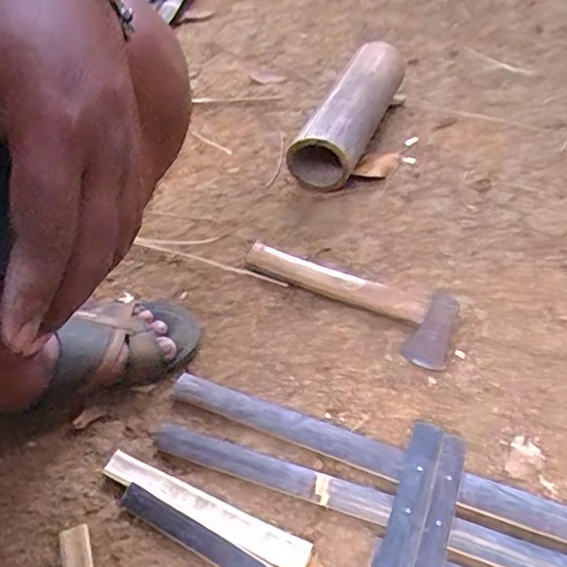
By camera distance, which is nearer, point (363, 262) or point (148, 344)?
point (148, 344)

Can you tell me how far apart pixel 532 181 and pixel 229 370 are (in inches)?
20.75

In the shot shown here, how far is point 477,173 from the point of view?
81.1cm

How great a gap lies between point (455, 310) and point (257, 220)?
1.020 ft

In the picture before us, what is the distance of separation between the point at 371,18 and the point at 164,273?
0.770 m

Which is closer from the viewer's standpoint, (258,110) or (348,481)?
(348,481)

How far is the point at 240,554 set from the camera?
1.573 feet

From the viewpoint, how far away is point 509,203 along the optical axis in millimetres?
778

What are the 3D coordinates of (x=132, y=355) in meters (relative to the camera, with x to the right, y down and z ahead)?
(-0.169, 0.081, 0.611)

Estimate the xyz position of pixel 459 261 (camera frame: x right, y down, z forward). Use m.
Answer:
(0.230, -0.029, 0.716)

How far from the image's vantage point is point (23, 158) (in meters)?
0.200

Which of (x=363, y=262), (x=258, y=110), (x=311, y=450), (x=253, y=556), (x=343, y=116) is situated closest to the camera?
(x=253, y=556)

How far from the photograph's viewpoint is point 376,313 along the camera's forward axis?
25.71 inches

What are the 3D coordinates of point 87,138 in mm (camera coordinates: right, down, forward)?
(-77, -57, 213)

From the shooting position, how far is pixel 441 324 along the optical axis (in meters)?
0.627

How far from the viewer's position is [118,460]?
1.786 ft

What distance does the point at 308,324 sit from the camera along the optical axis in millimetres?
661

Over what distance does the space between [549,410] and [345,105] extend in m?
0.508

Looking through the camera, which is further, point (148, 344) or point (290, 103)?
point (290, 103)

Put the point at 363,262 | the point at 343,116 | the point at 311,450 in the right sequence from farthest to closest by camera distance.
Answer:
the point at 343,116 > the point at 363,262 > the point at 311,450

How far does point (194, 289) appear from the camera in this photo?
27.89 inches

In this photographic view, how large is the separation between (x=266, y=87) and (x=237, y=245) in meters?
0.402

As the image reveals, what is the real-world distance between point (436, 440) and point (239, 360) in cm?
23.4
